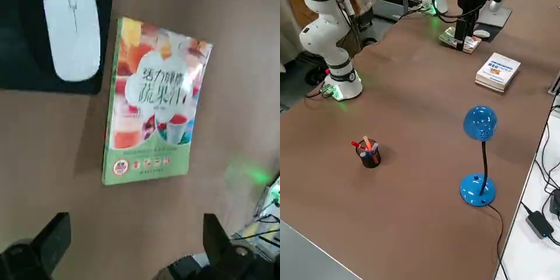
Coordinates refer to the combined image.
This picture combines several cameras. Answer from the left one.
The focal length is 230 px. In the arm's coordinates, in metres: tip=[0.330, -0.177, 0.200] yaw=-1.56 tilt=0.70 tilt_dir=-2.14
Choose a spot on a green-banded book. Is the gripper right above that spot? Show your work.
Green-banded book: pixel (152, 105)
Spot straight below the gripper: (58, 122)
Error right in the picture ≈ 0.143 m
Error up in the picture ≈ 0.000 m
Picture right, in the arm's axes = (cos(yaw), sin(yaw)) = (cos(-1.56), sin(-1.56)) = (0.011, -1.000)
Picture up, in the arm's axes = (-sin(yaw), cos(yaw)) = (1.000, 0.011)
Move = error right × picture right + error up × picture up = 0.143 × (0.011, -1.000) + 0.000 × (1.000, 0.011) = (0.002, -0.143) m
Goal = tip + move = (0.330, -0.177) + (0.002, -0.143) = (0.332, -0.320) m
Length of the move = √(0.002² + (-0.143)²) = 0.143 m
Lined up (within 0.02 m)? 0.143 ≥ 0.02, so no
